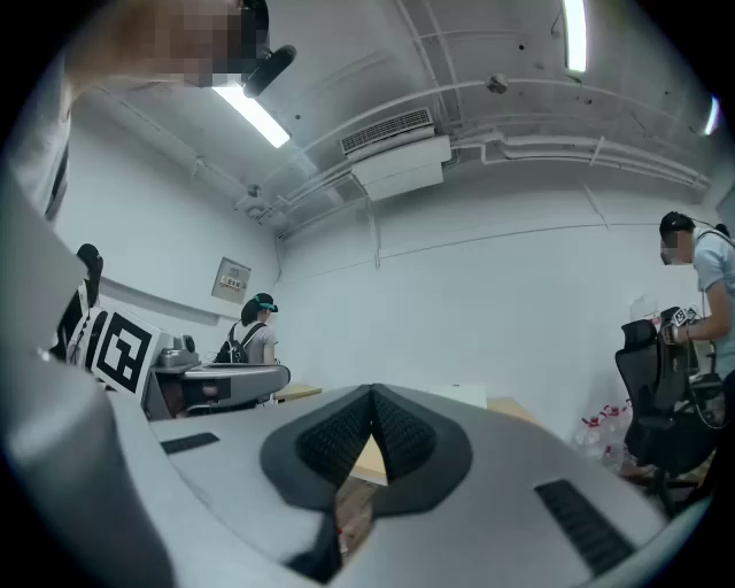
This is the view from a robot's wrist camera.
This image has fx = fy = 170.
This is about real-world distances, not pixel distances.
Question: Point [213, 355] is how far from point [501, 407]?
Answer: 3.01 m or so.

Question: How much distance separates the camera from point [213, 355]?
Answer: 1.71 m.

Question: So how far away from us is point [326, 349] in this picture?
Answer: 1.92 m or so.

